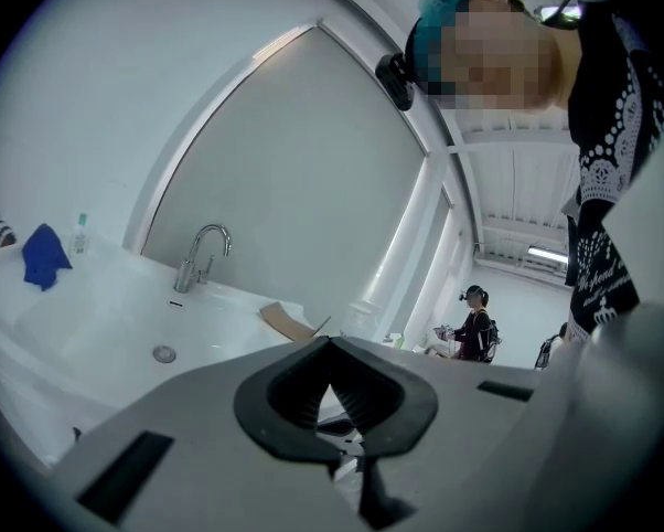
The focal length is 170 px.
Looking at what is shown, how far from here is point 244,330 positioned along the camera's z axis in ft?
1.617

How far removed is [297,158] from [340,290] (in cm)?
92.0

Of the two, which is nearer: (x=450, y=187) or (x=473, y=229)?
(x=450, y=187)

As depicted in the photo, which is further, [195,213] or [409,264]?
[409,264]

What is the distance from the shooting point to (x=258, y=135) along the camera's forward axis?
632 mm

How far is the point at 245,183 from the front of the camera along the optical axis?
674 millimetres

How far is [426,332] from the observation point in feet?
8.489

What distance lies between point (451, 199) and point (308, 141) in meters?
2.295

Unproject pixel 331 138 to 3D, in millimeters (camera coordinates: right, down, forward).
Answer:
(0, -772, 852)

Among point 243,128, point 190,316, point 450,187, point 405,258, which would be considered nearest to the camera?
point 190,316

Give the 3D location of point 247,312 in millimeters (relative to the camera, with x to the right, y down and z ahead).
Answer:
(-312, 177, 568)

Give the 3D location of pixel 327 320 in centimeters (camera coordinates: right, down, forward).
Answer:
(-3.7, 41.4, 122.7)

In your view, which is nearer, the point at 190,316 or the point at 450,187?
the point at 190,316

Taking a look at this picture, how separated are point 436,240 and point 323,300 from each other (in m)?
1.835

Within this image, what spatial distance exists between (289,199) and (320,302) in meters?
0.707

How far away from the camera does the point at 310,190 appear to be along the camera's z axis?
87.6 centimetres

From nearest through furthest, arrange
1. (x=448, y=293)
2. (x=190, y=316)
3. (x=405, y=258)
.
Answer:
(x=190, y=316) → (x=405, y=258) → (x=448, y=293)

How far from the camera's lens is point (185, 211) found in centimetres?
55.3

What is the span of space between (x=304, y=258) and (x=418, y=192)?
4.333ft

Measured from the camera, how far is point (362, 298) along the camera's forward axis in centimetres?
141.9

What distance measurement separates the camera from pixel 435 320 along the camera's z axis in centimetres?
258.1

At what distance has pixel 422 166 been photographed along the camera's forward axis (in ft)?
4.924

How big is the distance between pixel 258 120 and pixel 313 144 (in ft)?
1.064
